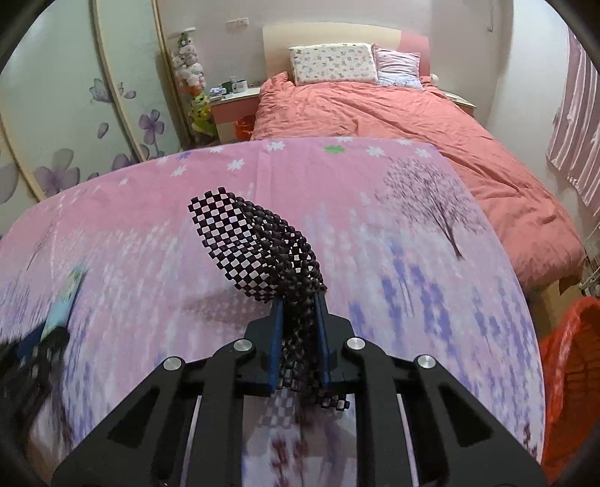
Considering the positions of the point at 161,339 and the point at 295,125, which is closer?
the point at 161,339

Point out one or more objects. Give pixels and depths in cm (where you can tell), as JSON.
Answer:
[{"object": "tube", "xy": [66, 300]}, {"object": "orange-red basket", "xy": [570, 375]}, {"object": "black mesh mat", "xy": [255, 244]}, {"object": "salmon duvet", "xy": [394, 116], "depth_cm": 100.7}]

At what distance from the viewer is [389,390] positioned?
0.169 ft

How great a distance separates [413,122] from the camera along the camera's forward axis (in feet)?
3.168

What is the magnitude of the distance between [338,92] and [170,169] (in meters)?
1.420

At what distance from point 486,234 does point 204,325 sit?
24.1 cm

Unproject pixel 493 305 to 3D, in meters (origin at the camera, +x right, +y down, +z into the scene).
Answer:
(0.142, 0.045, 0.120)

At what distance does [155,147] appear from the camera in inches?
56.38

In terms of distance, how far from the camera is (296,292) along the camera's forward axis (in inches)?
4.20

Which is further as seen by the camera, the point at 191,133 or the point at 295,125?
the point at 191,133

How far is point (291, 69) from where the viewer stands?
1.443 m

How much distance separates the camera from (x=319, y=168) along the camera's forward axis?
0.231 meters

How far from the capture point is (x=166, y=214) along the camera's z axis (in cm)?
20.6

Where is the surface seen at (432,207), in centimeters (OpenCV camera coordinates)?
(12.2, -3.3, 18.6)

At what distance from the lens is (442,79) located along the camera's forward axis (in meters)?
1.569

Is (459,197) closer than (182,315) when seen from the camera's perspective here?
No

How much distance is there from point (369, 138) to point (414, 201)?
0.130 m

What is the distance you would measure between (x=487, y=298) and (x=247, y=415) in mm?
175
